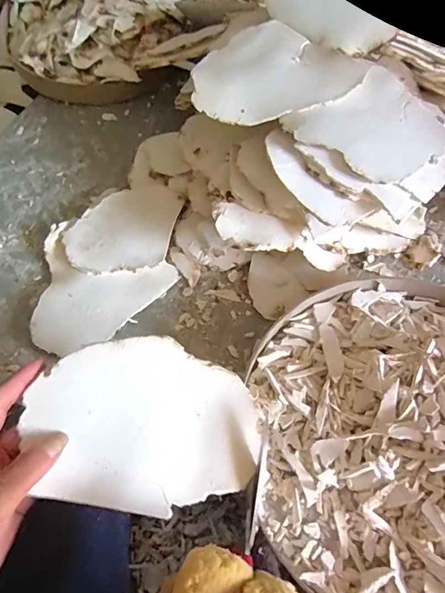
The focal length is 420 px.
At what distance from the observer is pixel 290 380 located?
39.7 centimetres

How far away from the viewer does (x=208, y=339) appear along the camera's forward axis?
1.484 ft

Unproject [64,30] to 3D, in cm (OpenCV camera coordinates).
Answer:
(-23.5, -39.6, 61.8)

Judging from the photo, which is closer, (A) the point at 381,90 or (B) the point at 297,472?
(B) the point at 297,472

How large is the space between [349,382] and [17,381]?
280mm

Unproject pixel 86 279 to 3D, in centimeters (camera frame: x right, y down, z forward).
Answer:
(-15.4, -1.9, 47.3)

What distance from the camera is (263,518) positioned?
0.351 meters

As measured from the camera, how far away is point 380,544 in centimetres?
33.4

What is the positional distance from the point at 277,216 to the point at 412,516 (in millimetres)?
300

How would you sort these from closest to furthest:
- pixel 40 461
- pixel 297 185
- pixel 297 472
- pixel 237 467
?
pixel 40 461 → pixel 237 467 → pixel 297 472 → pixel 297 185

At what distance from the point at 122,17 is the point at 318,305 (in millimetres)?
507

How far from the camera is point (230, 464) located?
0.996 ft

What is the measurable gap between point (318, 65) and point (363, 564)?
47.5cm

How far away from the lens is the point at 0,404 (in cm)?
29.9

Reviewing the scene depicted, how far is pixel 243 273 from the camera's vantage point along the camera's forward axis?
491mm

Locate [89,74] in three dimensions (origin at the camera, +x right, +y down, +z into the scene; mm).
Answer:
(-202, -337, 632)

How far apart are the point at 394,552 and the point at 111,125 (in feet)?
2.067

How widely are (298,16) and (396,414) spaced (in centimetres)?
44.2

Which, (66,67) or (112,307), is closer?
(112,307)

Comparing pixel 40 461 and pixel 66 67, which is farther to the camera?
pixel 66 67

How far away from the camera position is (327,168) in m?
0.404

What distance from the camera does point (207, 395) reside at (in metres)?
0.326

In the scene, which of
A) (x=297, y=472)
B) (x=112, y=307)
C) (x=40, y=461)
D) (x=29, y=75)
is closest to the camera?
(x=40, y=461)
